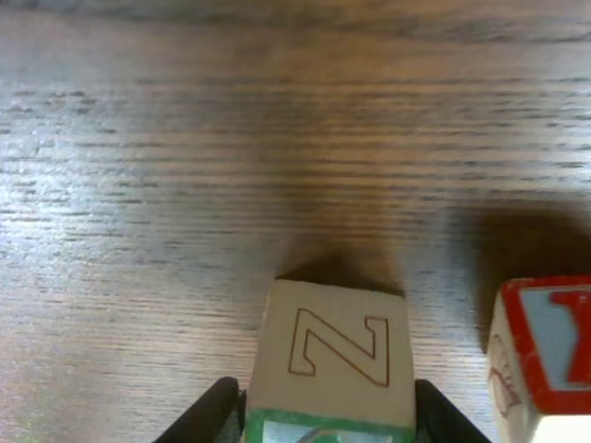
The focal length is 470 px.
the depth at the block located at 330,406?
0.079 meters
how far sideways is the block located at 330,406 from the tool tip
right by 0.002 meters
